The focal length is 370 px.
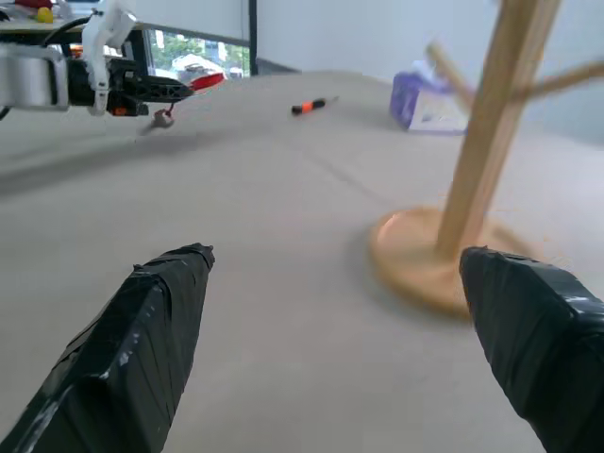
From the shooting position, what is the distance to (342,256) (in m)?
0.268

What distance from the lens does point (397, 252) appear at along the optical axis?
0.870ft

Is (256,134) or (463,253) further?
(256,134)

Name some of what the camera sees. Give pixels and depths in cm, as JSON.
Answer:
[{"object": "small silver key", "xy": [162, 116], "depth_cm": 49.9}]

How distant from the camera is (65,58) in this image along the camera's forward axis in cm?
35.5

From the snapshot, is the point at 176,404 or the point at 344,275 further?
the point at 344,275

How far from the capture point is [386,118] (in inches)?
22.93

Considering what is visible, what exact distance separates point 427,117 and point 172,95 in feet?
1.095

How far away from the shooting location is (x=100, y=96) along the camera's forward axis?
1.226 ft

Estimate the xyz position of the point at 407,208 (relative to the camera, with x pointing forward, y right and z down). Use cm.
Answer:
(33.2, 9.9, -1.6)

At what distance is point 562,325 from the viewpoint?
6.2 cm

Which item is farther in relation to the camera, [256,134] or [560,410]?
[256,134]

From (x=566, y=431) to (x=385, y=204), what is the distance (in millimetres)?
283

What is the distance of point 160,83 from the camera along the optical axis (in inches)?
16.60

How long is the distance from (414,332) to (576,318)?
0.156 m

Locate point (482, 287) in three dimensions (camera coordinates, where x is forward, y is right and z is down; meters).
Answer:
(0.089, 0.045, 0.015)

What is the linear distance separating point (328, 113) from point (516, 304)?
560mm

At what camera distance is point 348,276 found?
0.248 meters
